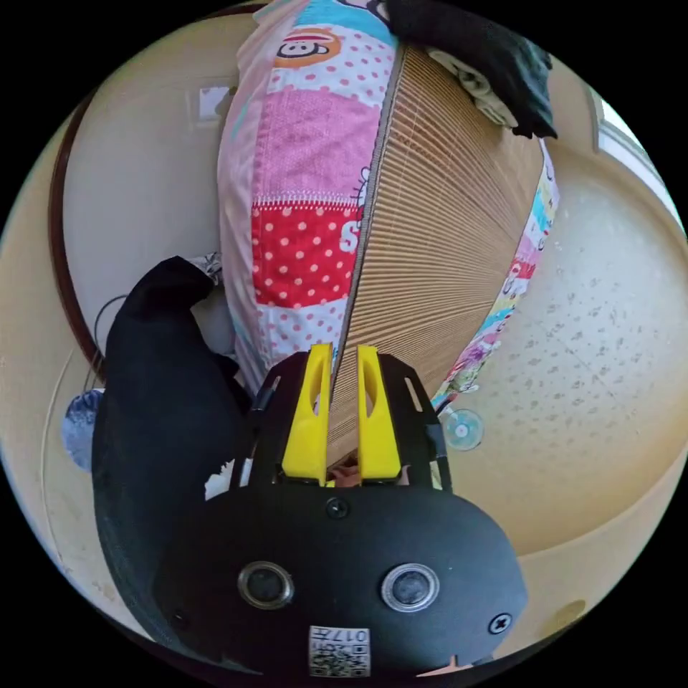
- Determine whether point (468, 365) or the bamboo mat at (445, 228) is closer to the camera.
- The bamboo mat at (445, 228) is the nearer one.
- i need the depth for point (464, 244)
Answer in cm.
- About 35.9 centimeters.
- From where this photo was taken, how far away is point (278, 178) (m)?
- 0.141 meters from the camera.
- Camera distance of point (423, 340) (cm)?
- I'd estimate 51.1 centimeters.
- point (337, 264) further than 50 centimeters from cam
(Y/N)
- N.
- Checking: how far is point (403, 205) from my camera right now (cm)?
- Somewhere near 22.2 centimeters.
